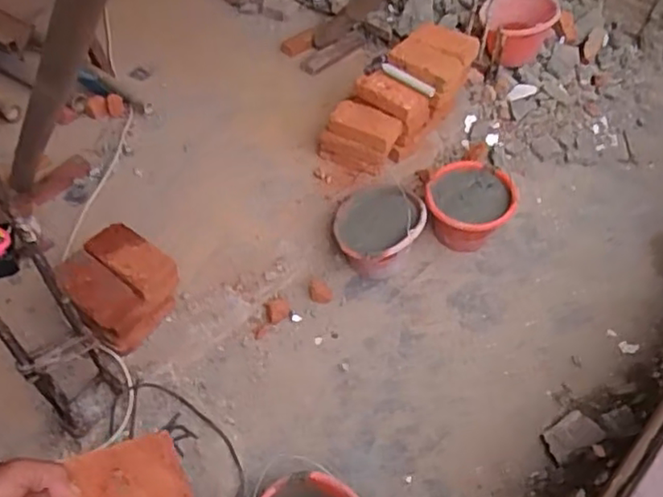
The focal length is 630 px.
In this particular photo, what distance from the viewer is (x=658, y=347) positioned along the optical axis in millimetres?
1647

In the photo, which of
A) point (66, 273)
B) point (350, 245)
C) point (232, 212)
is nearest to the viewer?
point (66, 273)

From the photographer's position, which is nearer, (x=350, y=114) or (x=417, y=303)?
(x=417, y=303)

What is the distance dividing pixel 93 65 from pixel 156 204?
0.715 metres

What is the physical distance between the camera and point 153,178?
2036 mm

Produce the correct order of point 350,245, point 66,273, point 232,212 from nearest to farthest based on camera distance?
point 66,273 → point 350,245 → point 232,212

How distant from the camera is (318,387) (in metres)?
1.577

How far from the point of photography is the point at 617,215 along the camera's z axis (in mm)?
1976

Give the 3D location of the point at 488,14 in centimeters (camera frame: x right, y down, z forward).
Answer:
(52.8, -78.1, 220.1)

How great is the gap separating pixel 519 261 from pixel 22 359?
4.368 feet

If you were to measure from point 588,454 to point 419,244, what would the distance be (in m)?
0.738

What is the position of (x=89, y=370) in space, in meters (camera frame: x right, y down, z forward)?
(-0.616, 0.313, 1.575)

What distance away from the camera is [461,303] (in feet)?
5.739

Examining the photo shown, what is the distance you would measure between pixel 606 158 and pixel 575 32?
1.969 ft

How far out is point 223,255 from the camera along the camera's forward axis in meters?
1.763

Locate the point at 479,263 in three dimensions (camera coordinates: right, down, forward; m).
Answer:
(0.428, 0.048, 1.847)

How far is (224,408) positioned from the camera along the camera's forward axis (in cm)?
153.5

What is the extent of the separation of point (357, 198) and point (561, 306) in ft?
2.117

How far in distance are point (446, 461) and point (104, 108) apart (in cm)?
169.9

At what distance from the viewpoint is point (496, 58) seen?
219.6 cm

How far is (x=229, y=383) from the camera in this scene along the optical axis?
157.3 cm

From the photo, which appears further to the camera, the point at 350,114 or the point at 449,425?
the point at 350,114

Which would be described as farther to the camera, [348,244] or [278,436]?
[348,244]
